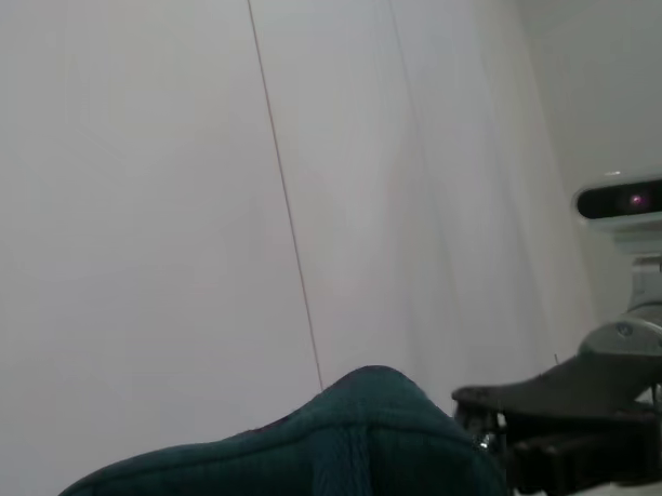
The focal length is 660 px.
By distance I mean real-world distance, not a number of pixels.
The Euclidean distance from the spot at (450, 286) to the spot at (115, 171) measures 56.9 centimetres.
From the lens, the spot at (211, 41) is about 67.5 centimetres away.
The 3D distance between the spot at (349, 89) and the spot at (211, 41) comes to 25.0 centimetres.
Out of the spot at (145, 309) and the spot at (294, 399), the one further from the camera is the spot at (294, 399).
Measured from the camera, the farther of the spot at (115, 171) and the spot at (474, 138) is the spot at (474, 138).
